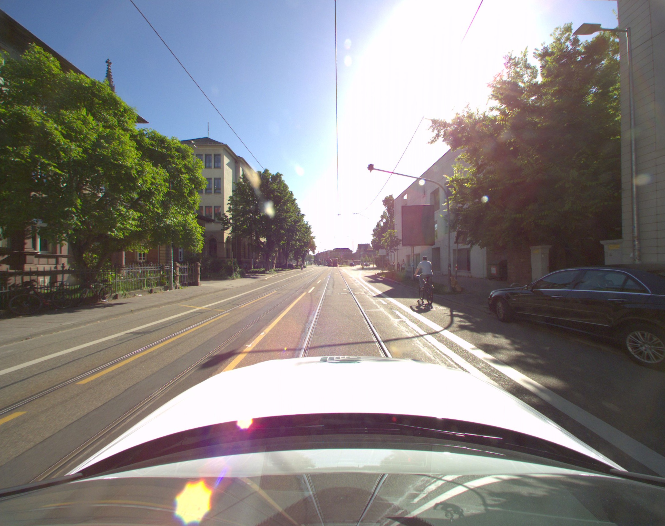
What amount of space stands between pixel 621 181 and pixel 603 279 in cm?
690

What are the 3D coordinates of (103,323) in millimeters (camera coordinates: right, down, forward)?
(-6854, 1803, 7308)

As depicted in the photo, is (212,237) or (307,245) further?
(307,245)

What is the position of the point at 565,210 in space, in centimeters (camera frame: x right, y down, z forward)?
(884, -194, 964)

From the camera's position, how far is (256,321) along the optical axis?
670 cm

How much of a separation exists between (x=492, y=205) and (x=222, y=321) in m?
13.1

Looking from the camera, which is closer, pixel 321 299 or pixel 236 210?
pixel 321 299

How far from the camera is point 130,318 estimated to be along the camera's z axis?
8.06 metres

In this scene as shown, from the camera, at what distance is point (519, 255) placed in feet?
43.4

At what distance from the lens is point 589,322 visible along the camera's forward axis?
14.3ft

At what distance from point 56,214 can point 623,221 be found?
60.3 feet

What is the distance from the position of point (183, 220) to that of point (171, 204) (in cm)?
137

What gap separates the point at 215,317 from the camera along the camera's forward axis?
7.10 metres

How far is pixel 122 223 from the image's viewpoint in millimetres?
9735

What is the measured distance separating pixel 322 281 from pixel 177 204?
11.9 metres

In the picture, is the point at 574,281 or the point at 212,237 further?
the point at 212,237

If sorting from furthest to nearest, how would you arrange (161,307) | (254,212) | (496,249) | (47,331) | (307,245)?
1. (307,245)
2. (254,212)
3. (496,249)
4. (161,307)
5. (47,331)

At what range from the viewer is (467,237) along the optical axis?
14.4 meters

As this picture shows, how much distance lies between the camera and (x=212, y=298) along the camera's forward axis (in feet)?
41.0

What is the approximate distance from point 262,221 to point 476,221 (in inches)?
1130

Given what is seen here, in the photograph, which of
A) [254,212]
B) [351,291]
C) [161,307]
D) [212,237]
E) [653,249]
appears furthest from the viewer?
[212,237]

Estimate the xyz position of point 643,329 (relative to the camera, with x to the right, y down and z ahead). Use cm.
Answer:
(454, 100, 369)

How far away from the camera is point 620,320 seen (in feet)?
13.3
